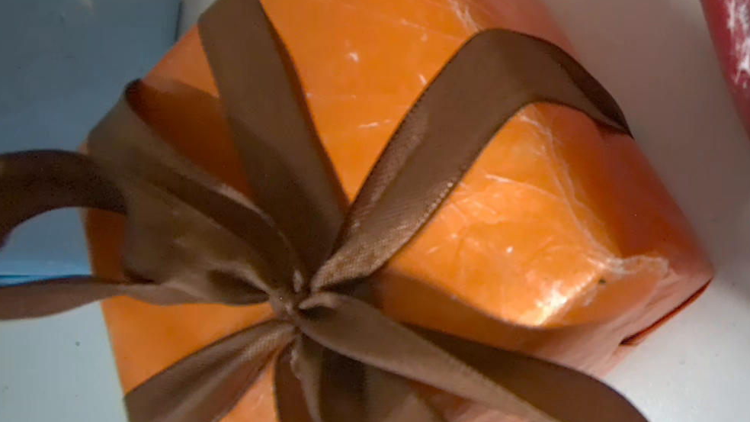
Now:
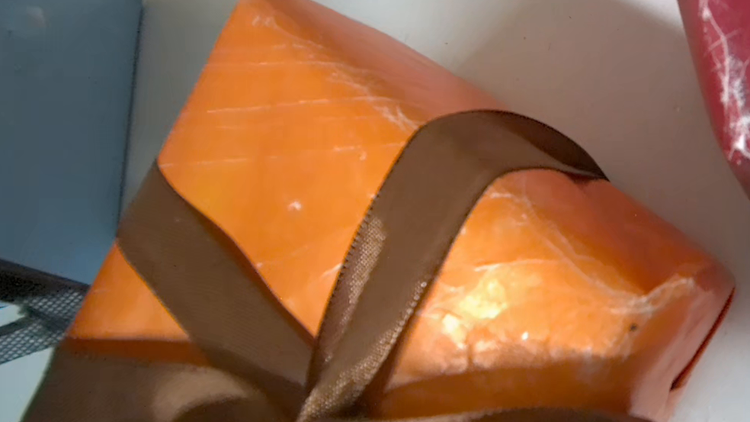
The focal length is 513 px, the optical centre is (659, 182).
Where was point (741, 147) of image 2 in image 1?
[746, 67]
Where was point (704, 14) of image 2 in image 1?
out of view
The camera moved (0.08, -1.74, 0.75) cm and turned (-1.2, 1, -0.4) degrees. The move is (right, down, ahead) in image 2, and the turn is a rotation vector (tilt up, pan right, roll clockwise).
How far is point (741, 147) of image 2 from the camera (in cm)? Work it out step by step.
Match in image 1: (746, 67)
Lens distortion: small, but non-square pixels can throw off triangulation
Depth ≈ 9.5 cm
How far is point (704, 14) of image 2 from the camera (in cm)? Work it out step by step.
Match in image 1: out of view, so can't triangulate
Depth ≈ 9.9 cm
